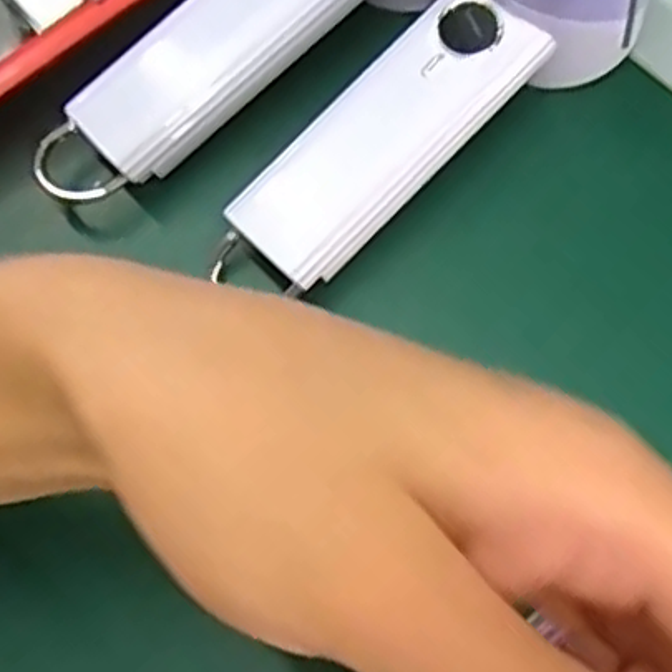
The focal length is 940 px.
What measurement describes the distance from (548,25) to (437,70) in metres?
0.040

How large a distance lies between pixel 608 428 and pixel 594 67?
234 mm

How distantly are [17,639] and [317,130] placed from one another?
0.196 metres

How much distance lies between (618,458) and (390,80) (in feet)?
0.673

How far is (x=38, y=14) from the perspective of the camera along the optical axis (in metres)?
0.349

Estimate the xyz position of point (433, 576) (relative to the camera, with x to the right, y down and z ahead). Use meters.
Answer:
(0.014, 0.034, 0.135)

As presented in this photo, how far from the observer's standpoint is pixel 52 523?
12.48 inches

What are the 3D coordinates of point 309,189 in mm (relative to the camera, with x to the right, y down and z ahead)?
(-8, -48, 305)

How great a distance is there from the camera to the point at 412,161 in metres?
0.306

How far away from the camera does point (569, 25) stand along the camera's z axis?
0.306m

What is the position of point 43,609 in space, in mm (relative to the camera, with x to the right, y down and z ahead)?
(-96, 91, 322)

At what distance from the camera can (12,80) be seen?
1.094 feet

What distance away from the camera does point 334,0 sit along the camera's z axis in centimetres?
32.6

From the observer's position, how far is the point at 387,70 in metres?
0.310

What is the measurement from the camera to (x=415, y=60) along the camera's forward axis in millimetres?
308

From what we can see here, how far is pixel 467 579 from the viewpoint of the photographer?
0.134m
